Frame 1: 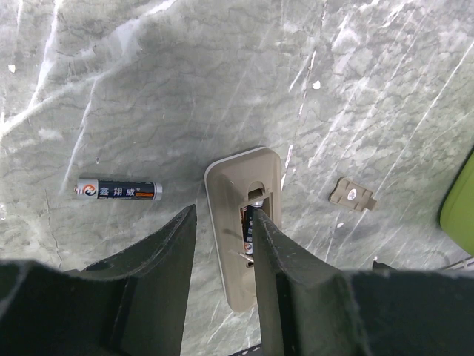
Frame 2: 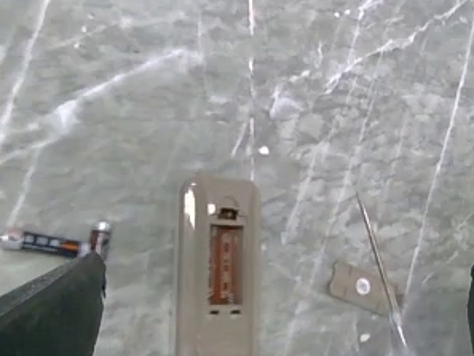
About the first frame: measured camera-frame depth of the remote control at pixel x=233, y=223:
18.3 centimetres
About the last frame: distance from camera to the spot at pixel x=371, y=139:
44.1 centimetres
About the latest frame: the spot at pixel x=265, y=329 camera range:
38.1 centimetres
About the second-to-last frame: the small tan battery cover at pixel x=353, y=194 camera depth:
26.3 centimetres
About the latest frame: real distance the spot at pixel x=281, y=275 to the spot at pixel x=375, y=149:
12.0 centimetres
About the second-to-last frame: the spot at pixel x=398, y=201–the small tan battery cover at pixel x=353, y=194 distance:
8.8 centimetres
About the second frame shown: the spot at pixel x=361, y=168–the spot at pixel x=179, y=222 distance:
14.1 centimetres
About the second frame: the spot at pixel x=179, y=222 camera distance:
36.7 centimetres
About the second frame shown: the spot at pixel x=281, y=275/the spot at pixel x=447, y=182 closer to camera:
the spot at pixel x=281, y=275
